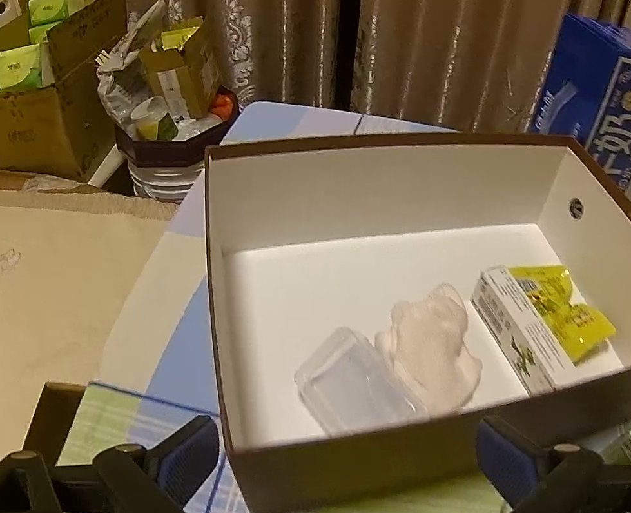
### distance from the spot at pixel (126, 43) to the spot at pixel (618, 417)?
(A) 218cm
(B) 111cm
(C) 57cm
B

### distance from the spot at pixel (222, 60) to the spot at pixel (563, 218)?
(A) 530cm
(B) 78cm
(C) 280cm
(D) 148cm
D

### distance from the spot at pixel (543, 333) to the spot at pixel (627, 17)?
(A) 70cm
(B) 124cm
B

### Which of these is closer to the viewer: the spot at pixel (618, 417) or the spot at pixel (222, 60)?
(A) the spot at pixel (618, 417)
(B) the spot at pixel (222, 60)
A

